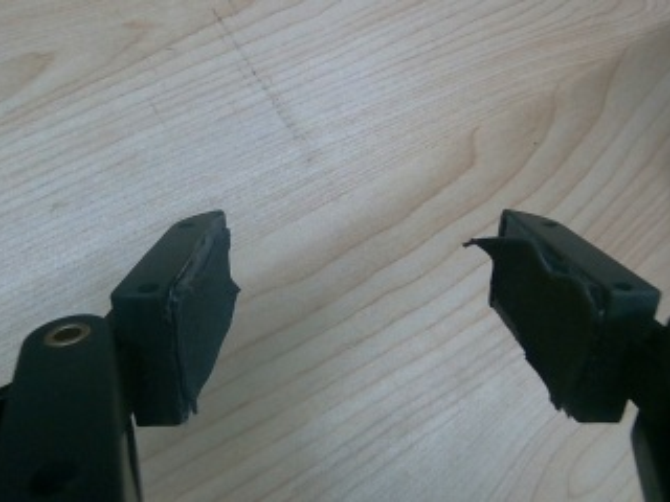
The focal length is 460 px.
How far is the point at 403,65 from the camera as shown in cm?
19.3

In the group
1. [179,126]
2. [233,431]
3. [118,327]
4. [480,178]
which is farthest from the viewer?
[480,178]

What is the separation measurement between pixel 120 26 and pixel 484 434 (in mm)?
198

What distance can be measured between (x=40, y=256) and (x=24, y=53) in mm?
75

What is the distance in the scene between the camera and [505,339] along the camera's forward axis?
16.8 centimetres

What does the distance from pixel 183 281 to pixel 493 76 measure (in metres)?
0.179

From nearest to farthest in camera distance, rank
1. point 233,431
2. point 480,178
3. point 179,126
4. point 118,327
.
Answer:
point 118,327 < point 233,431 < point 179,126 < point 480,178

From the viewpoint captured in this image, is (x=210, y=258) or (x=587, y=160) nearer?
(x=210, y=258)

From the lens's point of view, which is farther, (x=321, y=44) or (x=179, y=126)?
(x=321, y=44)

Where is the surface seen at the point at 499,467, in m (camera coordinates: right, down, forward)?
(0.056, 0.074, 0.154)

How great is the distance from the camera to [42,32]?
0.160 metres

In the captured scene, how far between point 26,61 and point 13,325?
9.2 cm

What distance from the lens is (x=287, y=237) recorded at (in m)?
0.160

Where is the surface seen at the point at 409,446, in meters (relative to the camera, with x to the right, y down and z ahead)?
(0.024, 0.064, 0.149)

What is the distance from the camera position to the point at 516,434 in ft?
0.521

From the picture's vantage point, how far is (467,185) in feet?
0.603

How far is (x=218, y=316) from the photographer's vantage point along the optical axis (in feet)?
0.315

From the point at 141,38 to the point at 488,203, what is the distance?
148 millimetres

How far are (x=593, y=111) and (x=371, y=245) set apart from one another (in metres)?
0.132

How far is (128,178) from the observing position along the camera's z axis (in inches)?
6.02

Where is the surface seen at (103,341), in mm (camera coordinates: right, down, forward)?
(-36, 14, 69)

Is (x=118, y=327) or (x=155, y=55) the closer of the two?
(x=118, y=327)

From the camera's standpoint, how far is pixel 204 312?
0.286 feet
